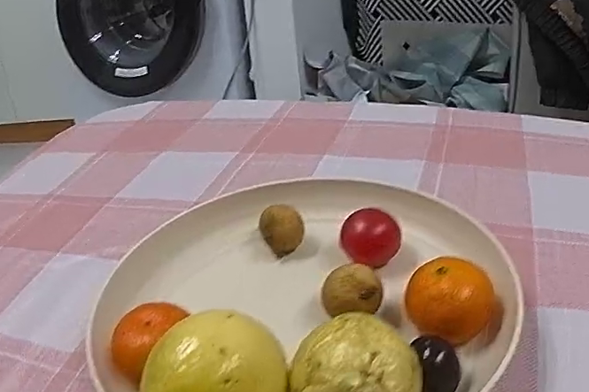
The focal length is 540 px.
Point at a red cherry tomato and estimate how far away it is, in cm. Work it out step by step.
Pixel: (371, 236)
Edge pixels: (341, 227), (401, 245)
Apparent span = sqrt((401 - 341)^2 + (245 - 227)^2) = 63 px
Physical span: about 3.2 cm
Depth = focal length * physical span / apparent span = 540 * 3.2 / 63 = 27.4 cm
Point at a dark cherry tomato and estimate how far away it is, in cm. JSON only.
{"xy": [436, 366], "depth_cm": 20.4}
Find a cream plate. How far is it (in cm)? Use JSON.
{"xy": [183, 267], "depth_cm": 29.1}
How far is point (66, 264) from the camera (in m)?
0.317
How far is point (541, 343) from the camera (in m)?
0.241
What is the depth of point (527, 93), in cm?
92.4
